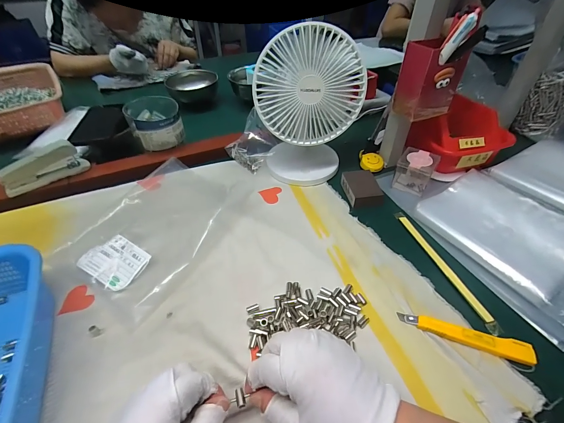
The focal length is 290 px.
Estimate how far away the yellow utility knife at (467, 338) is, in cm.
32.0
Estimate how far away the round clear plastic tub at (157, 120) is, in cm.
58.9
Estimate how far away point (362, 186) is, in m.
0.48
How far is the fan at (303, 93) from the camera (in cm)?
48.2
